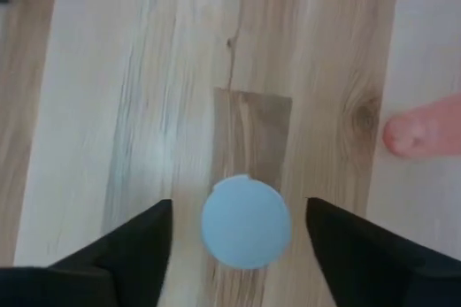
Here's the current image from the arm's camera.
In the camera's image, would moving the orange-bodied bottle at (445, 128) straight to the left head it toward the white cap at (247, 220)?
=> Yes
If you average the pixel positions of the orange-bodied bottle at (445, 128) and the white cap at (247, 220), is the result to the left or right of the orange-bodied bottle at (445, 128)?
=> Left
